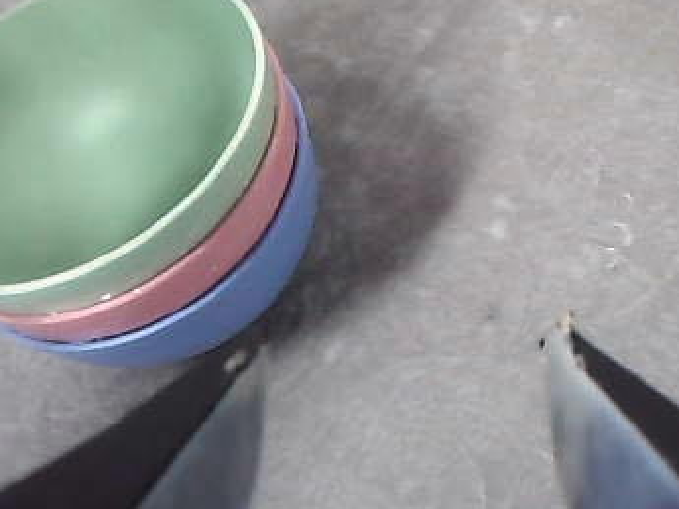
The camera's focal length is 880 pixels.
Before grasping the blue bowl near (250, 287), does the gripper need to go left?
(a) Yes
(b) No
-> a
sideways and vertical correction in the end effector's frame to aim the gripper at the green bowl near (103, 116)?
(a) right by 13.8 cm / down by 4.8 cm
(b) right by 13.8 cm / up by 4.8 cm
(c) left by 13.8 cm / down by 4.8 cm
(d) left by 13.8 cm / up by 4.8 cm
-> c
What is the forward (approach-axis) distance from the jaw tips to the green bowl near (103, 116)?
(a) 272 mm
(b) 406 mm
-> a
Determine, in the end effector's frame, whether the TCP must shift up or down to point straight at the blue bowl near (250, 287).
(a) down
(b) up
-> a
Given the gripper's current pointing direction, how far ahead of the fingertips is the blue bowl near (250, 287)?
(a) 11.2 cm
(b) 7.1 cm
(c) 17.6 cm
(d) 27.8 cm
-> c
